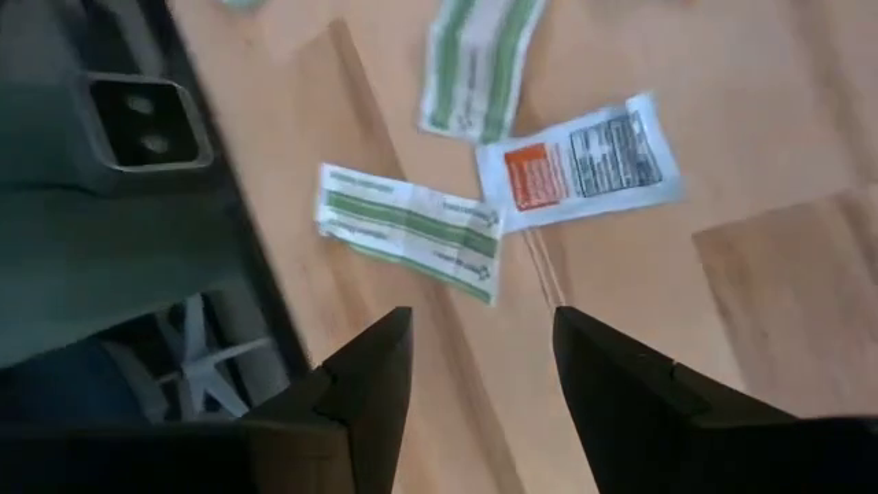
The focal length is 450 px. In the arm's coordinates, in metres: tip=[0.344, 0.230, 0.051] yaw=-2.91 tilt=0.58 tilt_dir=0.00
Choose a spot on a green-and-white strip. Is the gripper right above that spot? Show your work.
Green-and-white strip: at (431, 231)
Going straight down, the gripper lands at: (560, 272)
Offset right in the picture ≈ -0.049 m
Offset up in the picture ≈ 0.010 m
Picture right, in the arm's axes = (cos(yaw), sin(yaw)) = (cos(-2.91), sin(-2.91)) = (-0.973, -0.230)
Picture up, in the arm's axes = (-sin(yaw), cos(yaw)) = (0.230, -0.973)
Move = offset right × picture right + offset up × picture up = -0.049 × (-0.973, -0.230) + 0.010 × (0.230, -0.973) = (0.050, 0.002) m
Target = tip + move = (0.344, 0.230) + (0.050, 0.002) = (0.394, 0.232) m
Distance to move = √(0.050² + 0.002²) = 0.050 m
Lined up (within 0.02 m)? 0.050 ≥ 0.02, so no
